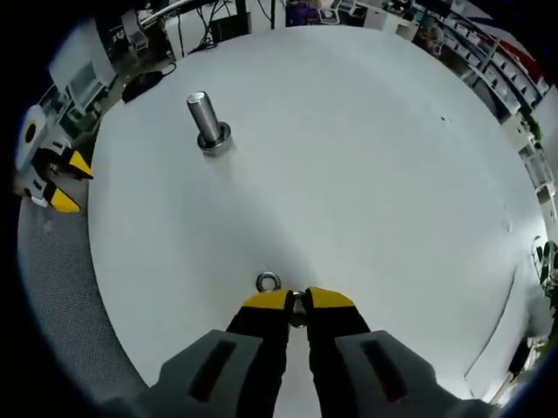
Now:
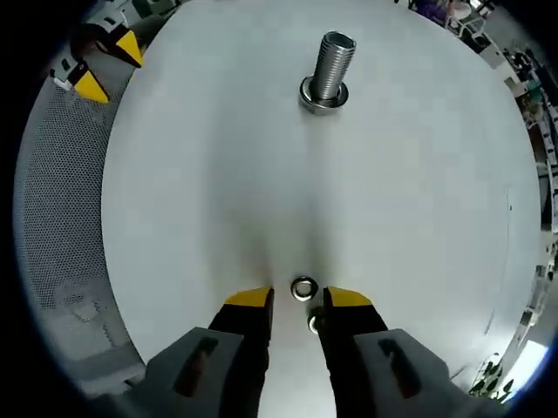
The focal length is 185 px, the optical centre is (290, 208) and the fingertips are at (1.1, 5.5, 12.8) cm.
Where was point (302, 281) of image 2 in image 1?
[264, 278]
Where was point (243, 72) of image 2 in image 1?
[161, 149]
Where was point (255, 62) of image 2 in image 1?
[166, 138]
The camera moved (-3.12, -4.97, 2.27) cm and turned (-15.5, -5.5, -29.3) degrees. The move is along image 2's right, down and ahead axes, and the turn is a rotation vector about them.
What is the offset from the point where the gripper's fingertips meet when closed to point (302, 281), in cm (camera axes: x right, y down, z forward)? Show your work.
Same point in image 1: (264, 278)
Lens distortion: small
Corrected for the turn = (264, 278) rotated by (15.5, 5.5, 29.3) degrees = (265, 211)
Disparity in y = 211 - 281 = -70 px
Pixels from centre = 211 - 208 = 3 px
Depth = (focal length * move down - pixels from centre * move ahead) / disparity = (185 * (-4.97) - 3 * 2.27) / (-70) = (-919.45 - 6.81) / (-70) = -926.26 / (-70) = 13.2 cm
Right of the camera: about 0.9 cm
Down from the camera: about 5.5 cm
From the fingertips = (right, down, depth) - fingertips = (0.9, 5.5, 13.2) - (1.1, 5.5, 12.8) = (-0.2, 0.0, 0.4) cm
Would the fingertips close on that exact spot? yes
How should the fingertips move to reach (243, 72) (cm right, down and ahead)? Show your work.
Same point in image 1: (161, 149)
Lens distortion: too large to triangulate
Depth: about 13.3 cm
Right of the camera: about -4.3 cm
Down from the camera: about -12.7 cm
From the fingertips = (right, down, depth) - fingertips = (-4.3, -12.7, 13.3) - (1.1, 5.5, 12.8) = (-5.4, -18.2, 0.5) cm
Would the fingertips close on that exact spot? no
